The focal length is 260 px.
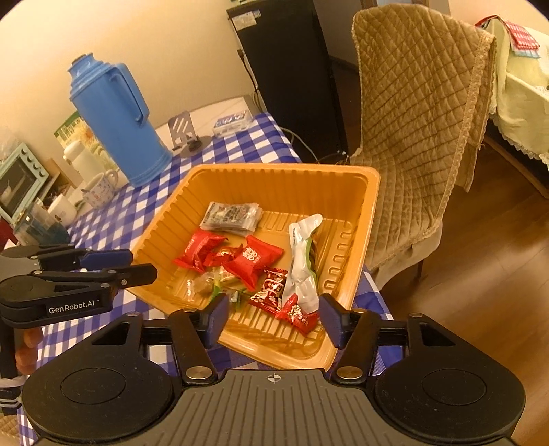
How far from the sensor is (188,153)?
566 millimetres

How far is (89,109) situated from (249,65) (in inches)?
23.93

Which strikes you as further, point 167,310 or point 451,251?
point 451,251

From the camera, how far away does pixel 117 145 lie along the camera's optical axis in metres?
0.477

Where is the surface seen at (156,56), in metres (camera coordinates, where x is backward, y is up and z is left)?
(-0.852, 0.815, 0.527)

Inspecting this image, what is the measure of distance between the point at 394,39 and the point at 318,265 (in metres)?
0.596

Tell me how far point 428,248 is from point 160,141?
81.5 cm

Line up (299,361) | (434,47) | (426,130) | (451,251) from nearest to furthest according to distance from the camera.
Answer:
(299,361), (434,47), (426,130), (451,251)

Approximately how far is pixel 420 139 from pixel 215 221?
56.1 cm

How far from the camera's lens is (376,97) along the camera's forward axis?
0.631 meters

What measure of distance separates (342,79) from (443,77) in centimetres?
256.5

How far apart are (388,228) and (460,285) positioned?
56.3 cm

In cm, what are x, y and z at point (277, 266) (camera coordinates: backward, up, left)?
(-30.0, -3.3, -0.4)

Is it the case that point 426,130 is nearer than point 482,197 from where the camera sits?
Yes

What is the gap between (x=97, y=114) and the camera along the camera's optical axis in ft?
1.331

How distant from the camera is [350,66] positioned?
250.4 cm

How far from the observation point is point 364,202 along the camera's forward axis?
0.235 m

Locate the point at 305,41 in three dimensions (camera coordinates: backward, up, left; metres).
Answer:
(-0.708, 0.694, -0.110)

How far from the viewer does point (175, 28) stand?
776 mm

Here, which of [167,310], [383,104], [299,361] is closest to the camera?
[299,361]

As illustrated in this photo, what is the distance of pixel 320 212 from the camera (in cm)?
31.8

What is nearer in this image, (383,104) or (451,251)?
(383,104)

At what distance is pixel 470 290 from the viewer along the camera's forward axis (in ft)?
2.728
